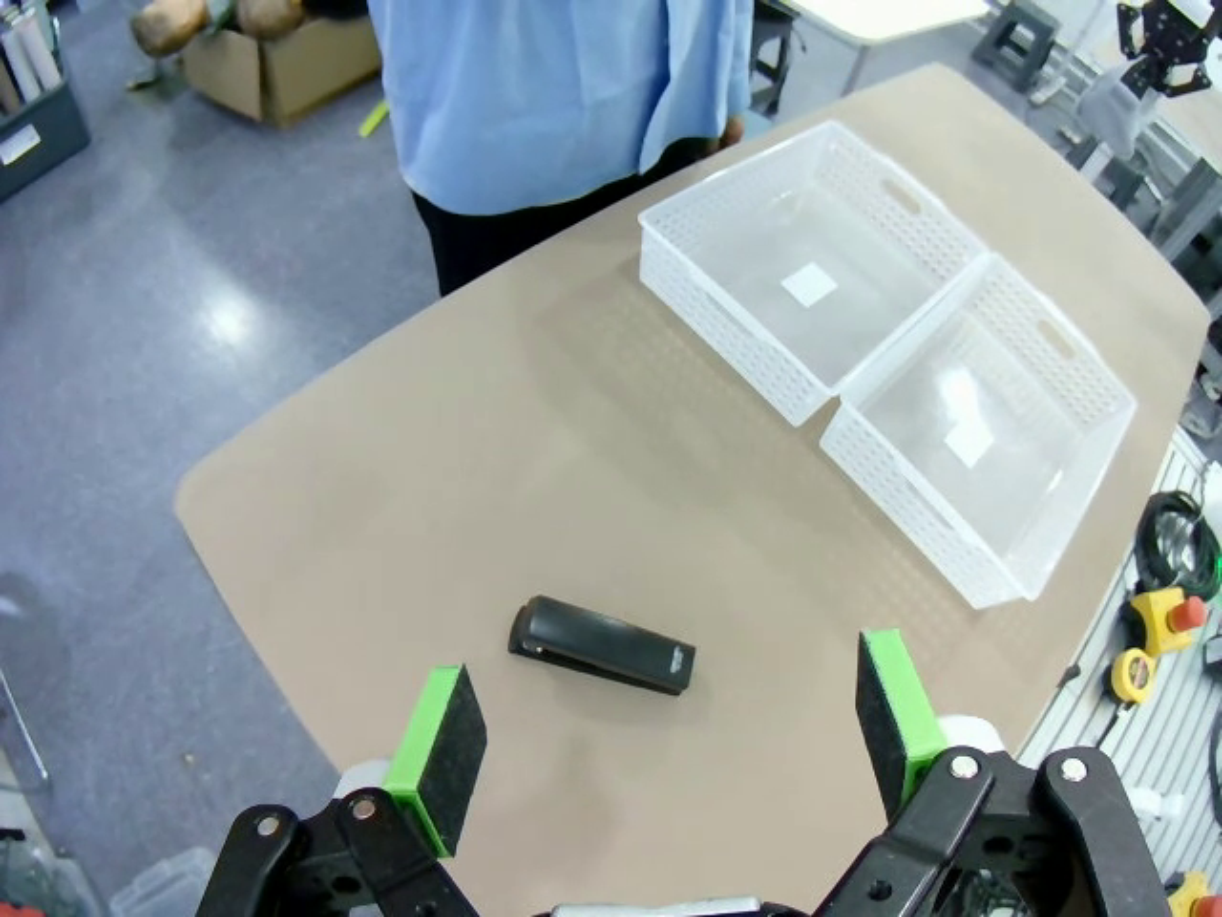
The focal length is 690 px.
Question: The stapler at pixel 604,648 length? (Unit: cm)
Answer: 11.6 cm

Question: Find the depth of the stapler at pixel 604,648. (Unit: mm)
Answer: 413 mm

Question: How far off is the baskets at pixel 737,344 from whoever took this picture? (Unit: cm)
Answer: 54.4 cm

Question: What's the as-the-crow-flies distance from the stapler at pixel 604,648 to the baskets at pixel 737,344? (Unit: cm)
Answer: 26.8 cm

